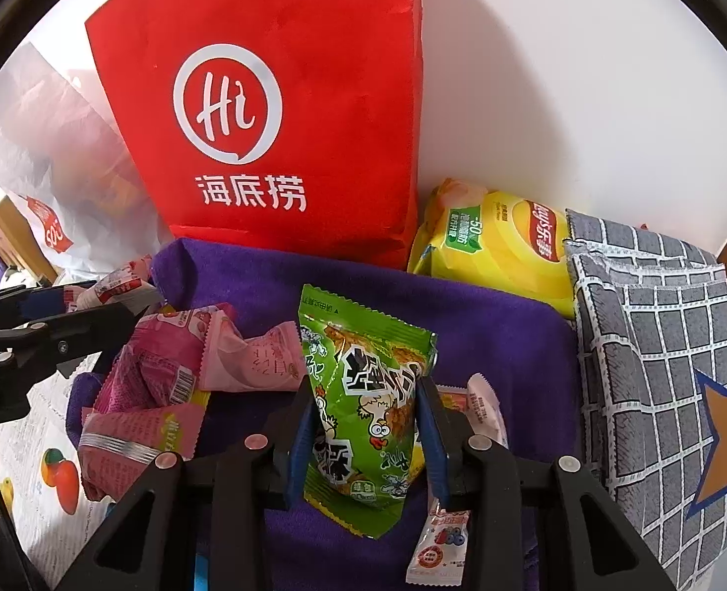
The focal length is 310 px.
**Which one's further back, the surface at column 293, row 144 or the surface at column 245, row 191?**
surface at column 245, row 191

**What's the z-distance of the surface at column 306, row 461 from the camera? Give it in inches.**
3.2

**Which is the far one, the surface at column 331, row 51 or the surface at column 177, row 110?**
surface at column 177, row 110

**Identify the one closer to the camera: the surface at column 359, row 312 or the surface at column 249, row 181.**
surface at column 359, row 312

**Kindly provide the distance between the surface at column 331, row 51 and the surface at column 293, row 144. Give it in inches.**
2.4

